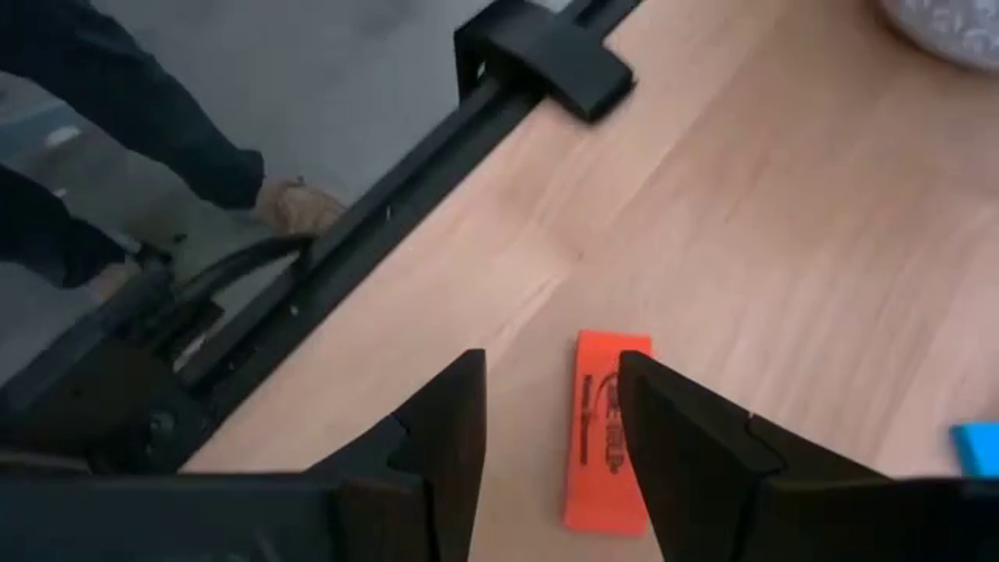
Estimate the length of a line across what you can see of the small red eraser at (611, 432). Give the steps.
Actual size ≈ 4.8 cm
Endpoints: (604, 531), (619, 335)
Size in pixels = √((619 − 604)² + (531 − 335)²) = 197 px
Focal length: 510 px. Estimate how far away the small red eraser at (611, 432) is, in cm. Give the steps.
Depth = focal length × actual size ÷ size in pixels = 510 × 4.8 ÷ 197 = 12.4 cm
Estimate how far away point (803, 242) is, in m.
0.15
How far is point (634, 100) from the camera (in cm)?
16.7
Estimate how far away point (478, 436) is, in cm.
8.9
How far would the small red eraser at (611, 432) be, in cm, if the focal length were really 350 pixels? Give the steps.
Depth = focal length × actual size ÷ size in pixels = 350 × 4.8 ÷ 197 = 8.5 cm
